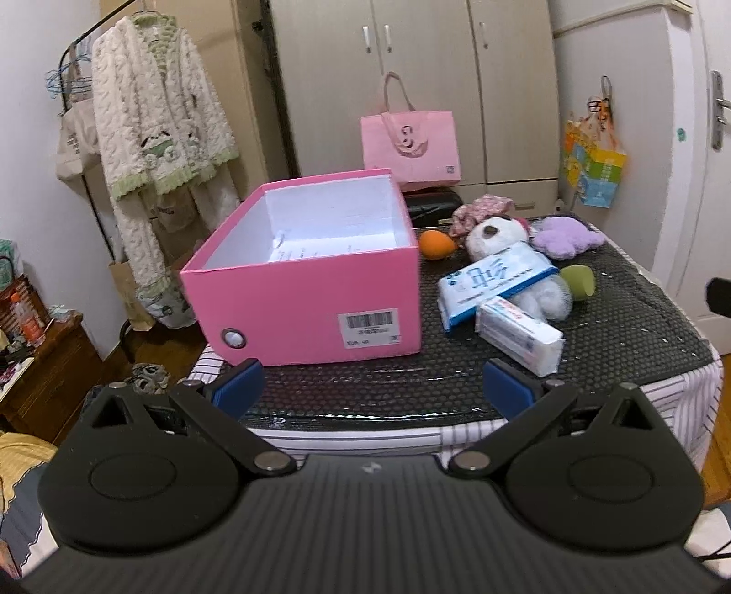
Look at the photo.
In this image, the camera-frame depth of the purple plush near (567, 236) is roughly 40.6 cm.
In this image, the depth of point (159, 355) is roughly 134.7 cm.
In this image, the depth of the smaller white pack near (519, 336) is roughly 26.7 cm.
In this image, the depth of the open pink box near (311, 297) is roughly 27.4 cm.
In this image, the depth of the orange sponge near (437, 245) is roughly 44.1 cm.
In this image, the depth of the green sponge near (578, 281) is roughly 31.8 cm.
